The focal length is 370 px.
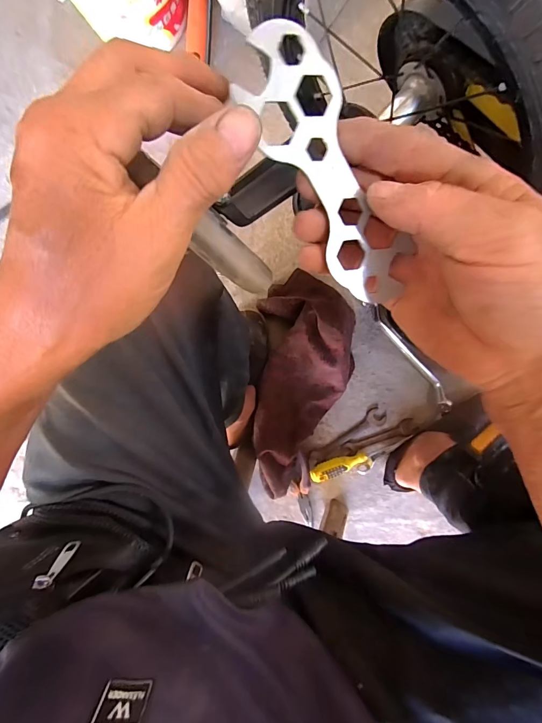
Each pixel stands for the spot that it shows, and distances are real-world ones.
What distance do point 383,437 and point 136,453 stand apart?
49.2 centimetres

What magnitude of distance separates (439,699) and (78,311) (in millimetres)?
343

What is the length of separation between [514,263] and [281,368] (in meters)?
0.535

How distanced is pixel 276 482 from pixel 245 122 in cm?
61.2

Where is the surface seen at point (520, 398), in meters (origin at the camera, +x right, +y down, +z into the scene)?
(0.114, 0.017, 0.170)

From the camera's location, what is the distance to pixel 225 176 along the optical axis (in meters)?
0.136

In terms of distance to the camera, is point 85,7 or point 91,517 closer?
point 91,517

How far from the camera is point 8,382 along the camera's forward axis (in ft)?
0.459

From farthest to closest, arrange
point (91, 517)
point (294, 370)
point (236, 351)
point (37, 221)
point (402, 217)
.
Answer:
point (294, 370) → point (236, 351) → point (91, 517) → point (402, 217) → point (37, 221)

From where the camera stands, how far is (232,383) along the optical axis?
553 mm

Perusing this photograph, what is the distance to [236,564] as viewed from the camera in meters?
0.318

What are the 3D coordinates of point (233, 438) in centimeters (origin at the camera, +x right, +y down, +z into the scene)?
(-6.4, 13.2, 63.5)

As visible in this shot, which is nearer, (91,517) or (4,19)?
(91,517)

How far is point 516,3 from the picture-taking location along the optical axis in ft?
0.536

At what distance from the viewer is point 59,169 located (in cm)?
11.8

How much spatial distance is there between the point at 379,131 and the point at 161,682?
0.278 metres

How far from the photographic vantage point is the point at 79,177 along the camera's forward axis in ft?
0.393

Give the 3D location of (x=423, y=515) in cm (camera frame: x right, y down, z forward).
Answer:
(28.7, 28.9, 69.4)

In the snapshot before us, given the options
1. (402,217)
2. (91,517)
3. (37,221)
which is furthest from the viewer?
(91,517)

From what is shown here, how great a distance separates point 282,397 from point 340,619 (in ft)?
1.246

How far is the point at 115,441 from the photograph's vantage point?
31.7 cm

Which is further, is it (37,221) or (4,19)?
(4,19)

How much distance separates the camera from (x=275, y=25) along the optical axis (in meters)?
0.147
